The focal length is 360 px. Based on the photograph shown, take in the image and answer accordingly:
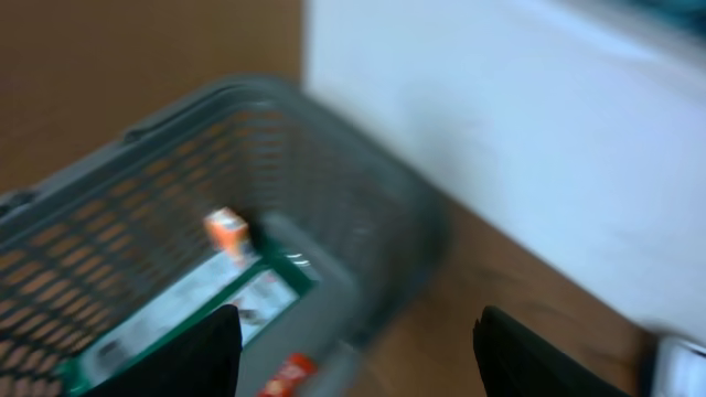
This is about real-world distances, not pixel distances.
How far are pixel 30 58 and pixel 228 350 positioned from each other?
962 millimetres

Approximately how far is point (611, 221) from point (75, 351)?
733 millimetres

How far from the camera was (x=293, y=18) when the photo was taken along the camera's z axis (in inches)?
26.65

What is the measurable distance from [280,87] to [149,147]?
0.153 m

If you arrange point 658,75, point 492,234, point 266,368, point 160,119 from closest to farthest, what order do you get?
point 160,119 → point 658,75 → point 266,368 → point 492,234

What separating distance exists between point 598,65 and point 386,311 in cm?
37.6

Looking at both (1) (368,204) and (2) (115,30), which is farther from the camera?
(2) (115,30)

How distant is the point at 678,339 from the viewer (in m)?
0.554

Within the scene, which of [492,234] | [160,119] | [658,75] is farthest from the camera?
[492,234]

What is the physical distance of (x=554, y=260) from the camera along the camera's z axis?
2.066ft

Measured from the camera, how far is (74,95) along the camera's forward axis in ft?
2.283

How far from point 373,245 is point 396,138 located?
0.980 ft

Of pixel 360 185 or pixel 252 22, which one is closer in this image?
pixel 360 185

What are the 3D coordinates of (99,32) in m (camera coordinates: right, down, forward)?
(-0.575, -0.374, 0.797)

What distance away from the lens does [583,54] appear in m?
0.419

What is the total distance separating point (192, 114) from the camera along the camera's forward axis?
377 millimetres

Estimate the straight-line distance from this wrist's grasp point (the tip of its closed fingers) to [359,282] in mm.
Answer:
462

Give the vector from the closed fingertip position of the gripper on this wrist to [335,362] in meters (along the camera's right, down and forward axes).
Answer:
(-0.016, 0.109, 0.216)

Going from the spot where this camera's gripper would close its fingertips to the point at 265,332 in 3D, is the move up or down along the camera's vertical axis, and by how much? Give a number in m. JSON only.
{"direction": "down", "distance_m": 0.151}

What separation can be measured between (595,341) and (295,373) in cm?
48.8

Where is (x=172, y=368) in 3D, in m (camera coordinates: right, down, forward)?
(-0.034, 0.031, 0.065)

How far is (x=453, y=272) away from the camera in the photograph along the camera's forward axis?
619mm

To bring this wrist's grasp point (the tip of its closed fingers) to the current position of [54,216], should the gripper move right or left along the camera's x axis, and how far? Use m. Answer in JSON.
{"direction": "left", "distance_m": 0.267}

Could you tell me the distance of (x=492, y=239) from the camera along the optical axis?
665 millimetres

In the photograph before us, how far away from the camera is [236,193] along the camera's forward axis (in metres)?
0.515

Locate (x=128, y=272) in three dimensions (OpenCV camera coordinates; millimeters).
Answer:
(-275, 90, 430)

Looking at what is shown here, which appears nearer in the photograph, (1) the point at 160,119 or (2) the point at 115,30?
(1) the point at 160,119
